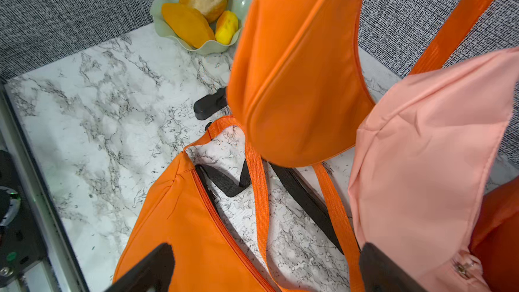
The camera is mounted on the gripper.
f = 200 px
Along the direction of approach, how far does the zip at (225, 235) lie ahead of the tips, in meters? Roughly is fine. 0.14
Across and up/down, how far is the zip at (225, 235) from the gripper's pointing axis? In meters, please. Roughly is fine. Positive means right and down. -0.06, 0.16
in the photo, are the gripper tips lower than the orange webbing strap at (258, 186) yes
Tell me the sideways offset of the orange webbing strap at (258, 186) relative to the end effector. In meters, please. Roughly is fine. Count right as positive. -0.02
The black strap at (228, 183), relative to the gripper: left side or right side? left
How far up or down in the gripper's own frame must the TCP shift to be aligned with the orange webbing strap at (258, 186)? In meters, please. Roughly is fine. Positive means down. 0.12
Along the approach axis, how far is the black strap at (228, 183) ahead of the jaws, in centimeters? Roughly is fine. 21
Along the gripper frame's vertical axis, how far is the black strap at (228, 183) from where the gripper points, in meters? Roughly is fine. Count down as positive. 0.12
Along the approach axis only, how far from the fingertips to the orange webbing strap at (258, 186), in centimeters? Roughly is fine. 21
